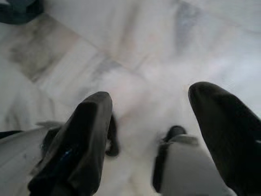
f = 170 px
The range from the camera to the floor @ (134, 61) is 25 inches.
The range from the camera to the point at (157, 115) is 24 inches.
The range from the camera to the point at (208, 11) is 23 inches.
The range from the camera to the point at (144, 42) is 25 inches.
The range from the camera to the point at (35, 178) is 2 inches.
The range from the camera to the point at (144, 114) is 25 inches.
